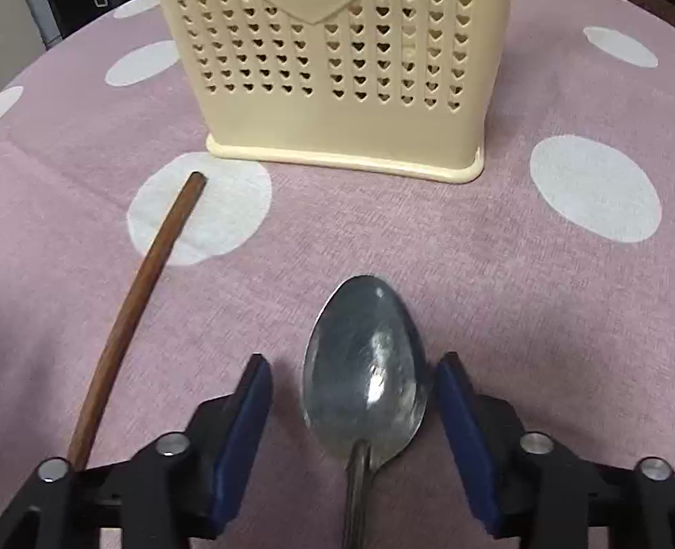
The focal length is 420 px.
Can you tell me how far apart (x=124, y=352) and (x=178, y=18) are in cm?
12.8

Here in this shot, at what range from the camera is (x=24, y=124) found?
0.25m

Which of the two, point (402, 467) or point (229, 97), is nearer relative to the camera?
point (402, 467)

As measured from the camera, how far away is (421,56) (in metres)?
0.13

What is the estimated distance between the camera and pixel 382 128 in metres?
0.16

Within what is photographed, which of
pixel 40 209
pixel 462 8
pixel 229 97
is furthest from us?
pixel 40 209

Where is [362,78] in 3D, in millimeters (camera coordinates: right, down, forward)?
(9, -73, 146)

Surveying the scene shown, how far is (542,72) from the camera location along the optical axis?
222 mm

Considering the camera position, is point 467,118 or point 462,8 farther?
point 467,118

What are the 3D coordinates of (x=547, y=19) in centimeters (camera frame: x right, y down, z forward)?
(17.3, -21.1, 27.2)

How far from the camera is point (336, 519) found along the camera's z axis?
0.10 meters

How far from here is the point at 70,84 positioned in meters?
0.28

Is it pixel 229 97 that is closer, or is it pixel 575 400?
pixel 575 400

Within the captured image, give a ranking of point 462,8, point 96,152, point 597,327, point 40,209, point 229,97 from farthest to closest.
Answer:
1. point 96,152
2. point 40,209
3. point 229,97
4. point 597,327
5. point 462,8

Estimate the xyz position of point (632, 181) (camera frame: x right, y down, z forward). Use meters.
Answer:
(0.144, -0.044, 0.166)

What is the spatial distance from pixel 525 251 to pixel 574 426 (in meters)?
0.07

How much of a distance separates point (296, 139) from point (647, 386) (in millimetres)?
171

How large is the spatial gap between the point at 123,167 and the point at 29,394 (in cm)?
12.5

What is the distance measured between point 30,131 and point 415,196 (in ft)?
0.93

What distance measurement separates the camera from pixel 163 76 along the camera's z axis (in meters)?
0.25

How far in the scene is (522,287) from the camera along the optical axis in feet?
0.46

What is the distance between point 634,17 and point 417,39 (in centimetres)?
37.1

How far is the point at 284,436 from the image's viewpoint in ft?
0.40
